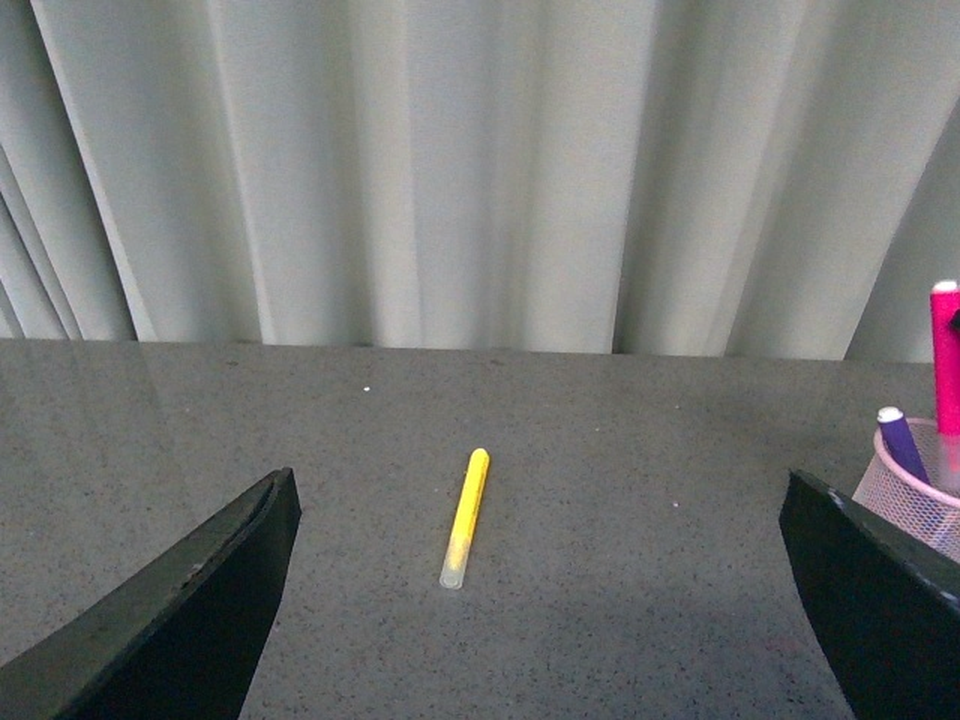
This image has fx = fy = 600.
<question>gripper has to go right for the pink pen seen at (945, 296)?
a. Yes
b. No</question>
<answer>a</answer>
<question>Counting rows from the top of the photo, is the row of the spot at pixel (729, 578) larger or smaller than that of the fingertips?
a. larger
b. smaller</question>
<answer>a</answer>
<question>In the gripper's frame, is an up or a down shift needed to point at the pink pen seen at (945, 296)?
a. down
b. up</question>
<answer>a</answer>
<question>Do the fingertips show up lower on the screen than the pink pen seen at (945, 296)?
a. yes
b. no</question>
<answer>a</answer>
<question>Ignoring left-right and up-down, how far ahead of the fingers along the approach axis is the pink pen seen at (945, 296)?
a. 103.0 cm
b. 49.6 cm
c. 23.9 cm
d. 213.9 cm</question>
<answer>c</answer>
